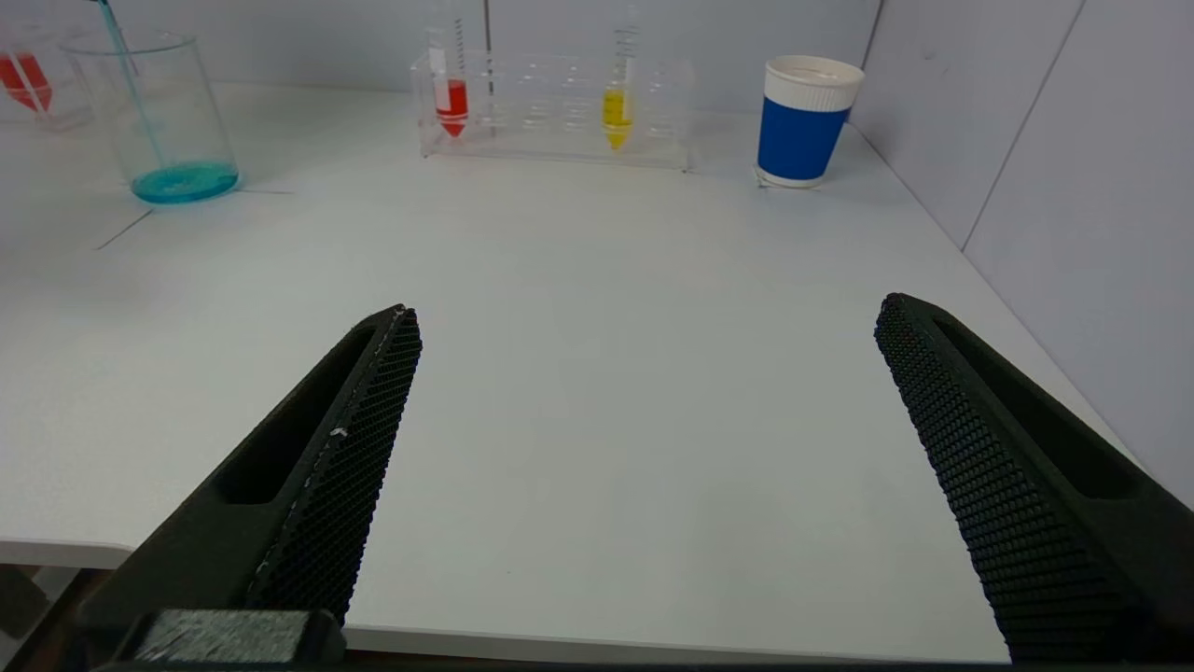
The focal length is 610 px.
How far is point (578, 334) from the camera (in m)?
0.341
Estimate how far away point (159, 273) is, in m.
0.370
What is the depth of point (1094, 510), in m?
0.074
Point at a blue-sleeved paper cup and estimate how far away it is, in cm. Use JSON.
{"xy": [810, 90], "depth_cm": 45.9}
